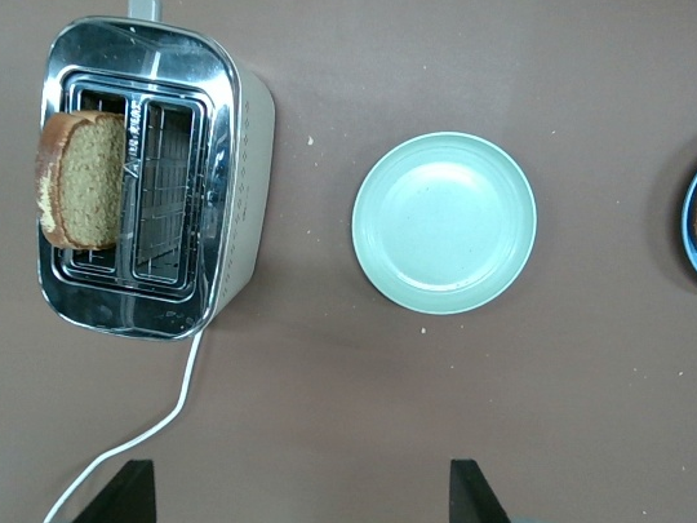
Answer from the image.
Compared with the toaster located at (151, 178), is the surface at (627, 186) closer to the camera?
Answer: nope
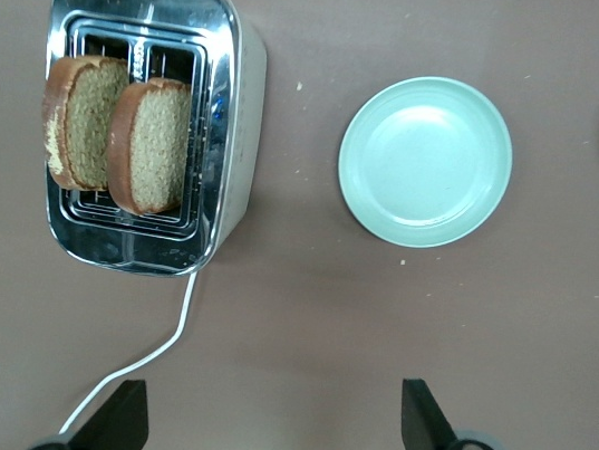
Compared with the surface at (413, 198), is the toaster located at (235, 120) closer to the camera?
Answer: yep
